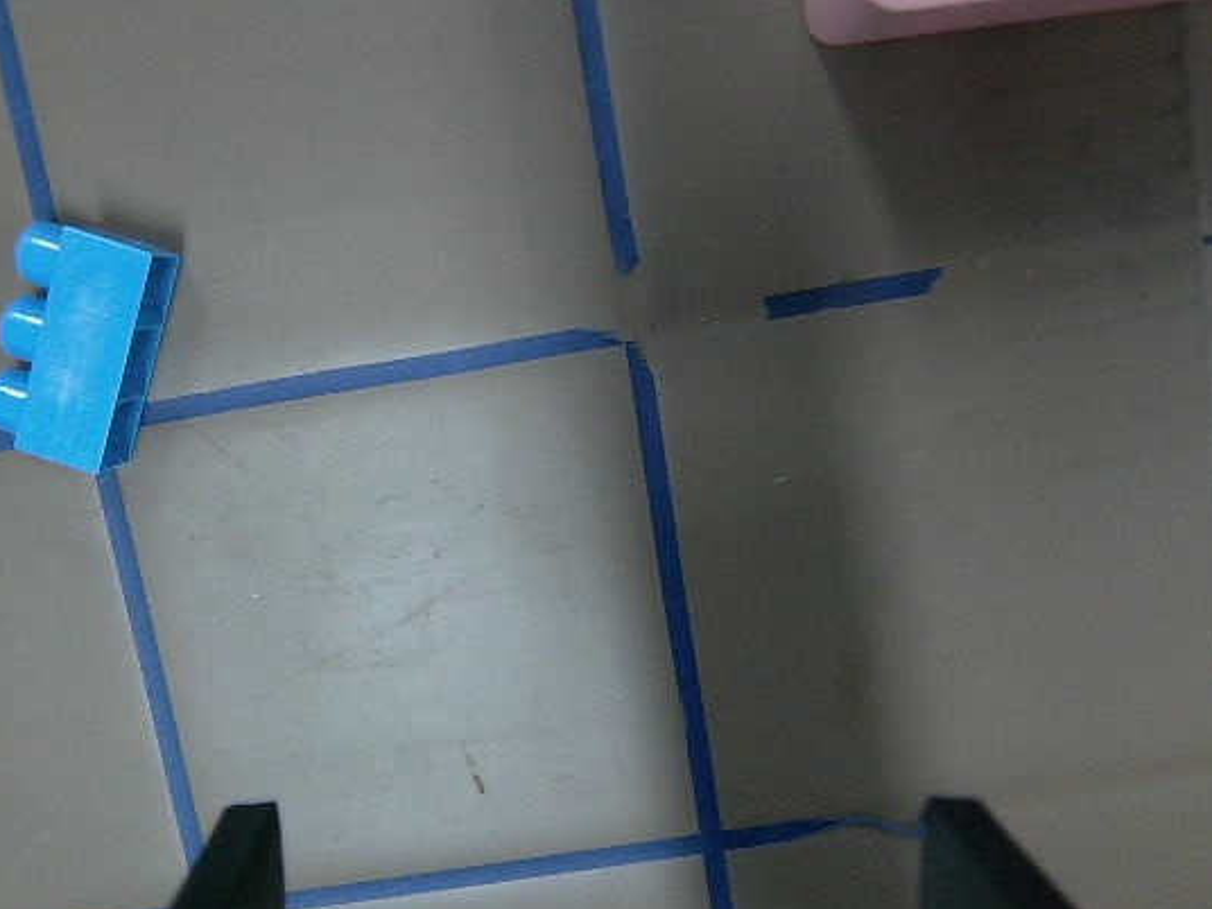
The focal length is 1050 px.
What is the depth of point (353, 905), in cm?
49.4
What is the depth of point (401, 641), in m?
0.472
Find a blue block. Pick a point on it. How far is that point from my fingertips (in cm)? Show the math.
Where the fingertips would meet: pixel (607, 812), depth ≈ 16.0 cm
Blue block: pixel (91, 335), depth ≈ 42.0 cm
Forward = object depth - fingertip depth = 42.0 - 16.0 = 26.0 cm
Right of the fingertips ≈ -18.6 cm
Down from the fingertips ≈ -9.8 cm
Distance = √(forward² + right² + down²) = √(26.0² + (-18.6)² + (-9.8)²) = 33.4 cm
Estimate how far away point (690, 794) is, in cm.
48.0
